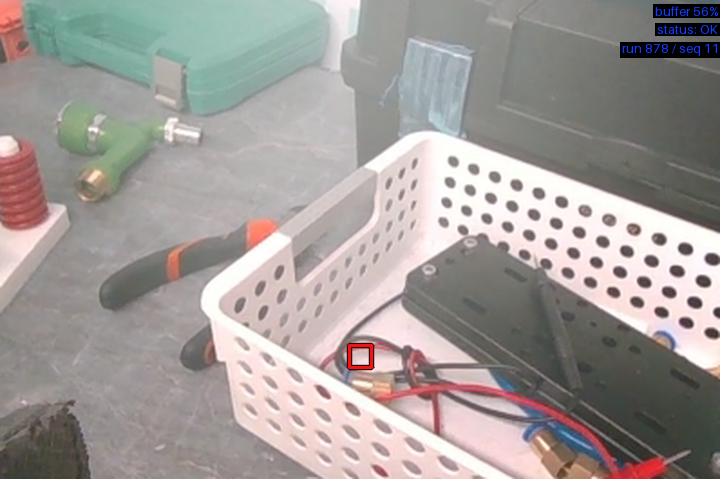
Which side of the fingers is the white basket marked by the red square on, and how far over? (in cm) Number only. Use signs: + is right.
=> -2.2
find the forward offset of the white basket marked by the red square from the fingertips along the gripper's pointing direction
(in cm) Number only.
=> 23.8
